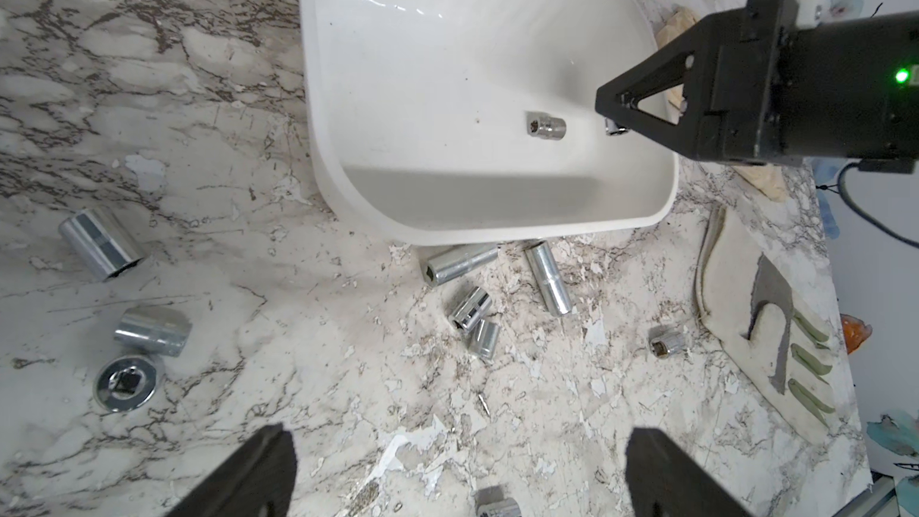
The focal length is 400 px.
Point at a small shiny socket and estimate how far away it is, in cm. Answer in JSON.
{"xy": [153, 329], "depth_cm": 16.4}
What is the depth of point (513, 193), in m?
0.283
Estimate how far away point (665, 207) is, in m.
0.262
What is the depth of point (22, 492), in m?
0.148
